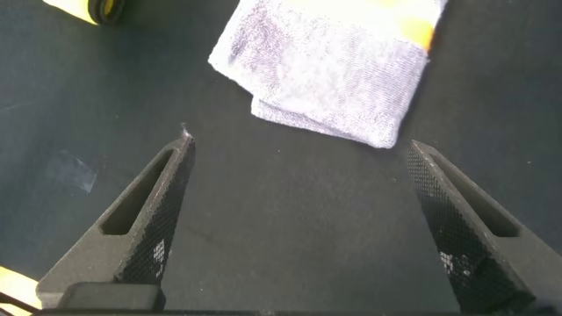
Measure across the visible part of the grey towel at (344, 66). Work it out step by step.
Physical size ≈ 16.8 cm
Endpoints: (221, 36), (416, 84)
Size in the image = √((416 − 221)² + (84 − 36)²) = 201 px
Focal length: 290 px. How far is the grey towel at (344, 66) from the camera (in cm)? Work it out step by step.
Distance = focal length × physical size / size in the image = 290 × 16.8 / 201 = 24.2 cm
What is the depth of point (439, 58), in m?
0.270
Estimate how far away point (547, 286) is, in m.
0.064
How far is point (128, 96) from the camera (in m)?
0.313
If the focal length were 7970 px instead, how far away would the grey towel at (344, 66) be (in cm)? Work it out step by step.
Distance = focal length × physical size / size in the image = 7970 × 16.8 / 201 = 666.1 cm
